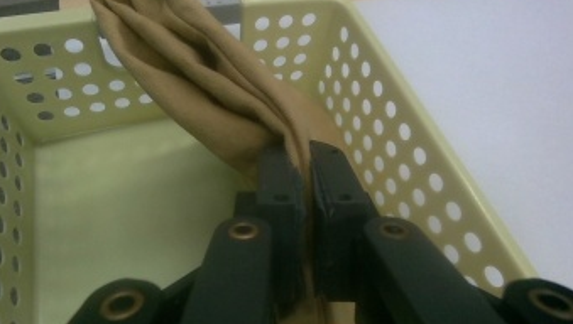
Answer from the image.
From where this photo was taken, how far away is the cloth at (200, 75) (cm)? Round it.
11cm
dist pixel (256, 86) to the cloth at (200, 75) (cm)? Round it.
2cm
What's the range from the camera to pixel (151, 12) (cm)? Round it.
12cm
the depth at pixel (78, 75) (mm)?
198mm
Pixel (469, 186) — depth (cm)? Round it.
16cm
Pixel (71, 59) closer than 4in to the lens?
No
